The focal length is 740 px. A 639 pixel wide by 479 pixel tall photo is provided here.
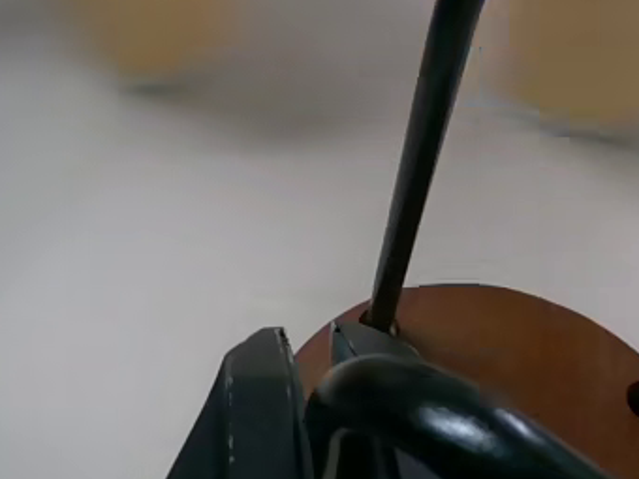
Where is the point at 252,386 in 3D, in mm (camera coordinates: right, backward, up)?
(-7, -76, -15)

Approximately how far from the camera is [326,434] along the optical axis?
2.78 inches

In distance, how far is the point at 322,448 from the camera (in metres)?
0.072

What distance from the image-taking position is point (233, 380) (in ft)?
0.253

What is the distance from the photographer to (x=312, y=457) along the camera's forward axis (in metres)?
0.072

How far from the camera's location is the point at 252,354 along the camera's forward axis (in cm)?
8.2

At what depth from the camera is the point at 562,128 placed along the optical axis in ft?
0.791

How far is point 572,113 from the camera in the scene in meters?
0.240

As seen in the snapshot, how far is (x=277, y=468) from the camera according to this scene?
0.066m

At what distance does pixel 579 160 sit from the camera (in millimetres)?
234

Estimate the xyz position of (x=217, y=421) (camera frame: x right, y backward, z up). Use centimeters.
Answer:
(-1.0, -7.4, -1.8)
